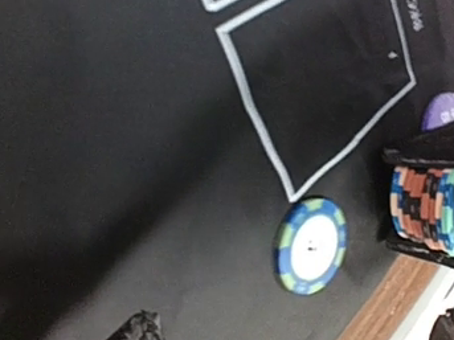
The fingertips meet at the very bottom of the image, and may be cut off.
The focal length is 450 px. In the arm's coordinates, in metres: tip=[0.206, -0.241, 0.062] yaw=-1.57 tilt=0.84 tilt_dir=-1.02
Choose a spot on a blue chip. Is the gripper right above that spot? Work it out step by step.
Blue chip: pixel (311, 240)
Going straight down, the gripper lands at: (185, 272)
Error right in the image ≈ 0.057 m
Error up in the image ≈ -0.002 m
Image right, in the arm's axes = (cos(yaw), sin(yaw)) = (cos(-1.57), sin(-1.57)) = (0.001, -1.000)
Image up, in the arm's axes = (-sin(yaw), cos(yaw)) = (1.000, 0.001)
Move = error right · image right + error up · image up = 0.057 · (0.001, -1.000) + (-0.002) · (1.000, 0.001) = (-0.002, -0.057) m
Target = tip + move = (0.206, -0.241) + (-0.002, -0.057) = (0.204, -0.298) m
Distance to move = √((-0.002)² + (-0.057)²) = 0.057 m
Lined up (within 0.02 m)? 0.057 ≥ 0.02, so no
